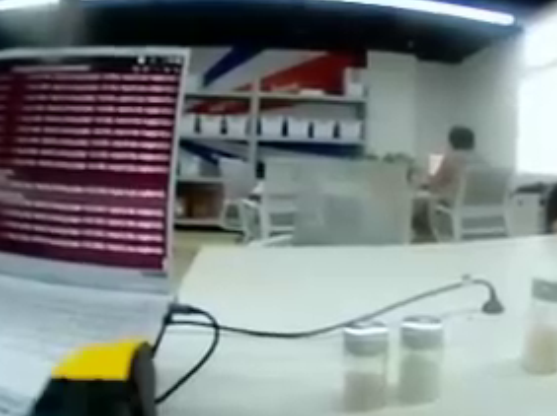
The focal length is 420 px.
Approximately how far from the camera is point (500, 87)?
13.272 feet

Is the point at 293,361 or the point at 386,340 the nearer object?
the point at 386,340

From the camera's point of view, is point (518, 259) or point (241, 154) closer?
point (518, 259)

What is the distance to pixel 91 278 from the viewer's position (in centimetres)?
37.7

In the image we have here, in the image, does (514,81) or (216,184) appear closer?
(514,81)

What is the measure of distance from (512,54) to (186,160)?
4028 millimetres

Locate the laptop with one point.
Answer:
[12, 229]

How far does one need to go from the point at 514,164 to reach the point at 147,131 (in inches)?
169.67

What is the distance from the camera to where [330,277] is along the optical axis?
0.888m

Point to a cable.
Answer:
(330, 324)

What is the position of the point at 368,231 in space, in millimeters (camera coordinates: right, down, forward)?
(355, 96, 1624)

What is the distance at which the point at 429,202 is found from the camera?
9.695 ft

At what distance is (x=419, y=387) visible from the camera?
1.266ft

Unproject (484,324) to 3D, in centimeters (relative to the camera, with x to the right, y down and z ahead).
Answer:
(31.2, 19.1, 57.3)

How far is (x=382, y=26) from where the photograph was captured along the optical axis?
15.723 ft

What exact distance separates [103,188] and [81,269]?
8.2 centimetres

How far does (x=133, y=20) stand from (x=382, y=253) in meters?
4.875

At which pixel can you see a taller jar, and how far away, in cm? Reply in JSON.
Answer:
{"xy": [542, 324], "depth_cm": 39.7}

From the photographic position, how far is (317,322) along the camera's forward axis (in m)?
0.635

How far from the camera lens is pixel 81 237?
0.382 metres
